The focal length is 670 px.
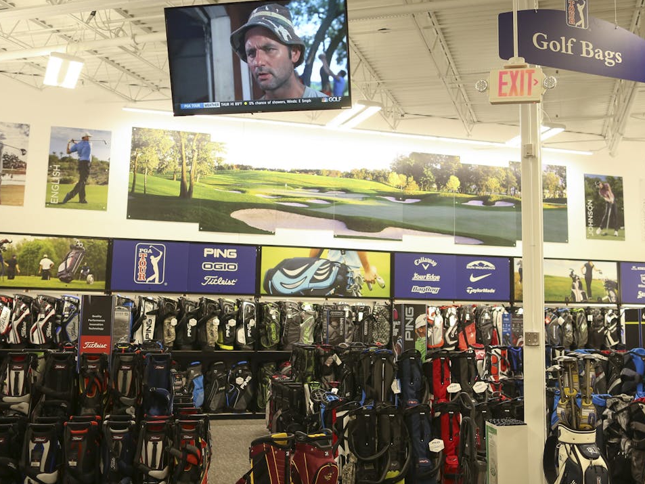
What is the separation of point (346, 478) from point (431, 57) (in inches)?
292

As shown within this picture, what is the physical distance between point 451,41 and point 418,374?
5.91m

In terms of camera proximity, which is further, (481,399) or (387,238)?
(387,238)

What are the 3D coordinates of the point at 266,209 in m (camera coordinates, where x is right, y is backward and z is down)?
(-1.03, -12.62, -0.60)

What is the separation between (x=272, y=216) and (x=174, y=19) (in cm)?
745

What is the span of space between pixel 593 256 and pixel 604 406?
7.85 m

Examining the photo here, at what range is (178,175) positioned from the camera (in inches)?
490

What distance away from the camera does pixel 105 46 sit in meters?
10.1

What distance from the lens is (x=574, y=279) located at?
13.5 m

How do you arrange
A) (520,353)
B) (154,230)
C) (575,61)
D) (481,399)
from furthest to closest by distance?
(154,230), (520,353), (481,399), (575,61)

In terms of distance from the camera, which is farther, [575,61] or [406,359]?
[406,359]

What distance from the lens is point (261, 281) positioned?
1200 cm

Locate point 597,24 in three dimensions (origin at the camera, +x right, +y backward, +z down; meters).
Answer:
(1.85, -4.35, -1.46)

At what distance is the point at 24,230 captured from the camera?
465 inches

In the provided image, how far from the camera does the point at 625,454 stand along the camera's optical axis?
6365 mm

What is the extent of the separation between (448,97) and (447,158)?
1412 mm

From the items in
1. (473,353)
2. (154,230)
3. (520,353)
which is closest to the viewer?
(473,353)

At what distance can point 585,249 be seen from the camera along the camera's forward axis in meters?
14.0

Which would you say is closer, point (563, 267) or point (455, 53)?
point (455, 53)

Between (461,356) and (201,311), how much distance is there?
5442mm

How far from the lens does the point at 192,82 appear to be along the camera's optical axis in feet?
17.3

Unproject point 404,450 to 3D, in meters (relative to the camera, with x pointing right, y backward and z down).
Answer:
(0.69, -5.56, 1.75)

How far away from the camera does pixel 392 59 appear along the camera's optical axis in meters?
11.2
